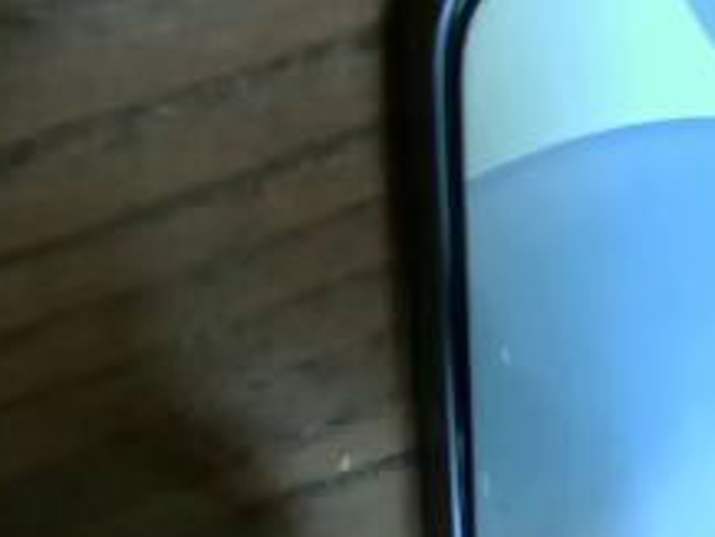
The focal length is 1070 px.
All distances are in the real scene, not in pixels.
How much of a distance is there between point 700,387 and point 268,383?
40 mm

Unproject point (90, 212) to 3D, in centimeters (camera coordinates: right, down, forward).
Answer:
(-1.8, -0.4, 8.2)

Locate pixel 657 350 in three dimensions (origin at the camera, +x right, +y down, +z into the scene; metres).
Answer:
(0.027, 0.007, 0.095)

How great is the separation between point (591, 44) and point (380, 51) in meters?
0.016

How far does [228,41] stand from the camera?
80 millimetres

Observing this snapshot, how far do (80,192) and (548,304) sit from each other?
0.119 feet

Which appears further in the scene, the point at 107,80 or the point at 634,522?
the point at 634,522

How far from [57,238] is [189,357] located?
14 millimetres

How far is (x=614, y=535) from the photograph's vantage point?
104 mm

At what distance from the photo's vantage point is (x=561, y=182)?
84 millimetres

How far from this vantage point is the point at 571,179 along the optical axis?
0.084 meters

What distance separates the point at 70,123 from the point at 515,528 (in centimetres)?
5.2

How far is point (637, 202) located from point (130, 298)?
1.58 inches

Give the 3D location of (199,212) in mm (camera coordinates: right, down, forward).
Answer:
(-11, -4, 84)

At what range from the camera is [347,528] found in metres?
0.102

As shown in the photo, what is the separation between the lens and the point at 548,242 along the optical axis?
86 mm

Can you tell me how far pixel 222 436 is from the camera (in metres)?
0.093

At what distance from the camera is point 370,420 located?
97 mm

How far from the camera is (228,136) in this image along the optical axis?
0.271 ft

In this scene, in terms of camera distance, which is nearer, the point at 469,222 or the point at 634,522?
the point at 469,222
